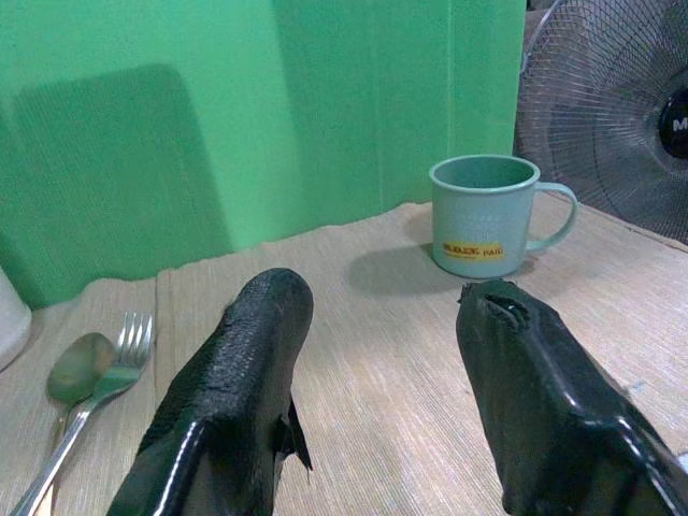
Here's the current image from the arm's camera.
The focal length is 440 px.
- If I'm looking through this camera, how far away is the point at (x=356, y=491), in centimeters? A rough figure will do. Spell it out.
- twenty-one centimetres
- I wonder if the point at (x=287, y=233) is further away from the camera than the point at (x=239, y=59).
- yes
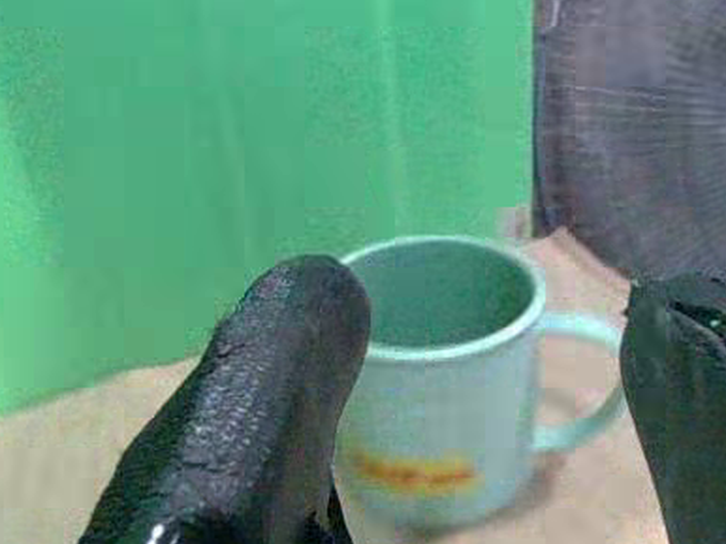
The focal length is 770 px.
- If I'm looking through this camera, how far away is the point at (x=177, y=238), in centimeters? A rough figure will do. Spell it out.
- thirty-six centimetres
- I wonder if the point at (x=599, y=25) is further away from the camera than the point at (x=42, y=191).
- yes
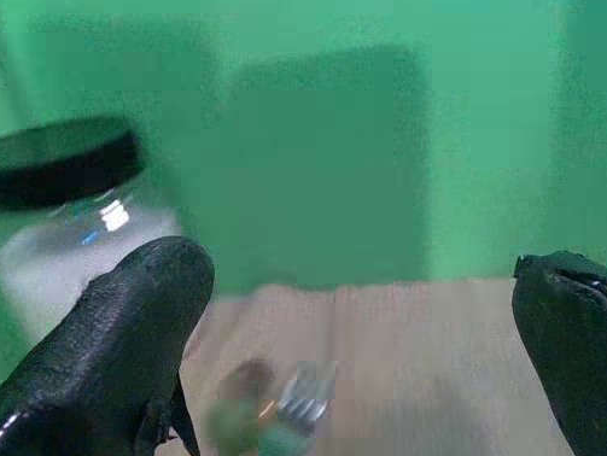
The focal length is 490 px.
- If I'm looking through this camera, how far away is the point at (x=467, y=153), in centimeters? A rough figure will do. Spell it out.
- thirty-four centimetres
